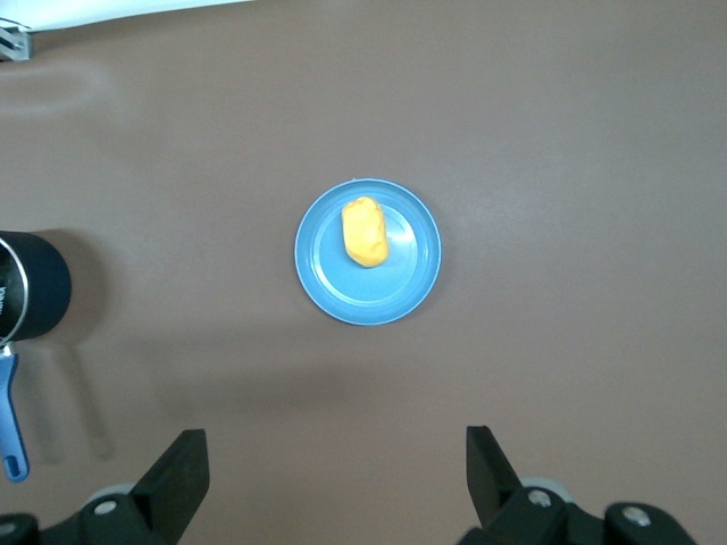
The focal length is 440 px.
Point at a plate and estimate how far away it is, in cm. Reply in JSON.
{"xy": [403, 286], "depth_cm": 60.2}
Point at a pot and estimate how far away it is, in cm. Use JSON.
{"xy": [36, 286], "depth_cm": 58.2}
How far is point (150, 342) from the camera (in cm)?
64.4
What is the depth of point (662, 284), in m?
0.588
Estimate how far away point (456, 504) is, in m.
0.619
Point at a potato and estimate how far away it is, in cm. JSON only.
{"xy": [365, 232], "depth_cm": 56.0}
